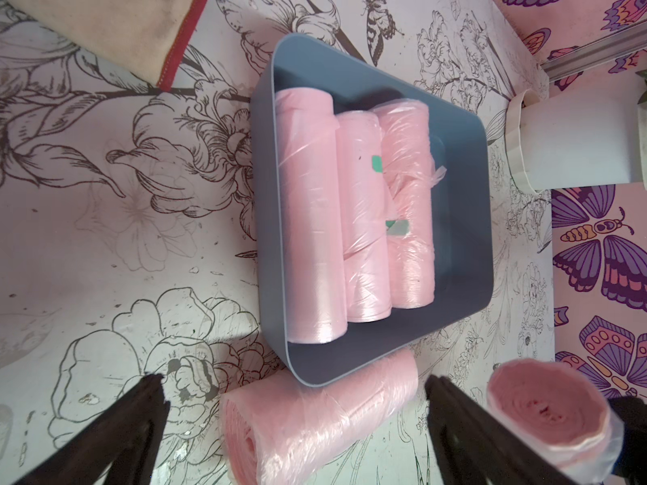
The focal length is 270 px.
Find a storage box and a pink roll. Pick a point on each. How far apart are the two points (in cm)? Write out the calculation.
Storage box: pixel (306, 64), depth ≈ 17.0 cm
Pink roll: pixel (292, 425), depth ≈ 13.6 cm
Gap across the image ≈ 18.9 cm
Depth gap = 17.0 - 13.6 = 3.4 cm
Distance = √(gap across the image² + depth gap²) = √(18.9² + 3.4²) = 19.2 cm
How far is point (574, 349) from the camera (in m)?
0.584
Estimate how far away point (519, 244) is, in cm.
46.2
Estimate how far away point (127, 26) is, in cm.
12.9
